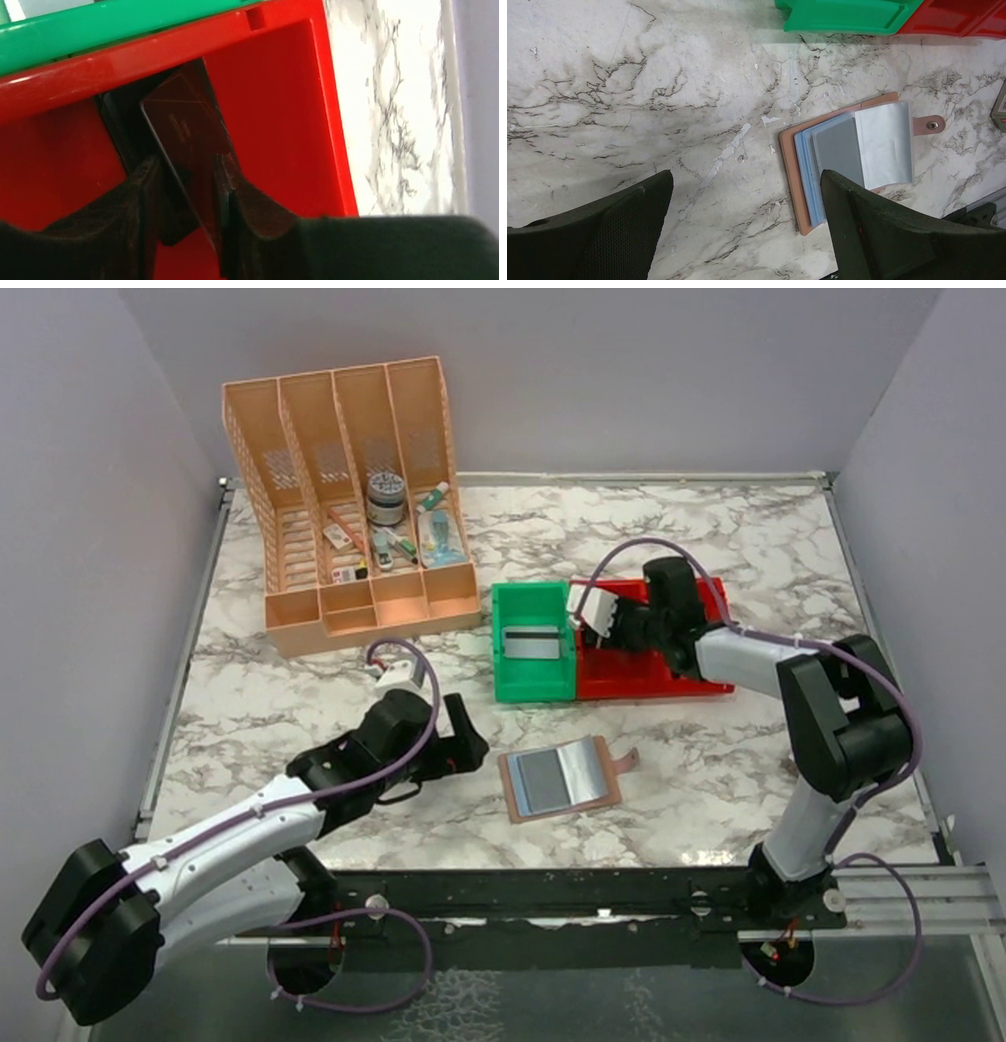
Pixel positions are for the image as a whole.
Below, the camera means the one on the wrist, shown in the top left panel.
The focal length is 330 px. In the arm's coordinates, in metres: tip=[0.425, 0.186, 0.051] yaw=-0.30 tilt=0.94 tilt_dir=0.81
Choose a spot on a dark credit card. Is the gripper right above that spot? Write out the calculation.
Dark credit card: pixel (182, 117)
Where the gripper would land: (156, 149)
Offset right in the picture ≈ 0.009 m
Offset up in the picture ≈ 0.018 m
Picture right, in the arm's axes = (cos(yaw), sin(yaw)) = (cos(-0.30), sin(-0.30)) = (0.955, -0.296)
Picture up, in the arm's axes = (-sin(yaw), cos(yaw)) = (0.296, 0.955)
Move = offset right × picture right + offset up × picture up = 0.009 × (0.955, -0.296) + 0.018 × (0.296, 0.955) = (0.014, 0.015) m
Target = tip + move = (0.425, 0.186) + (0.014, 0.015) = (0.439, 0.201) m
Length of the move = √(0.014² + 0.015²) = 0.021 m
Lined up (within 0.02 m)? 0.021 ≥ 0.02, so no
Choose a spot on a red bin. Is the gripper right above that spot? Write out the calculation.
Red bin: pixel (274, 86)
Where the gripper would land: (156, 149)
Offset right in the picture ≈ 0.031 m
Offset up in the picture ≈ 0.033 m
Picture right, in the arm's axes = (cos(yaw), sin(yaw)) = (cos(-0.30), sin(-0.30)) = (0.955, -0.296)
Picture up, in the arm's axes = (-sin(yaw), cos(yaw)) = (0.296, 0.955)
Move = offset right × picture right + offset up × picture up = 0.031 × (0.955, -0.296) + 0.033 × (0.296, 0.955) = (0.039, 0.022) m
Target = tip + move = (0.425, 0.186) + (0.039, 0.022) = (0.464, 0.208) m
Length of the move = √(0.039² + 0.022²) = 0.045 m
Lined up (within 0.02 m)? 0.045 ≥ 0.02, so no
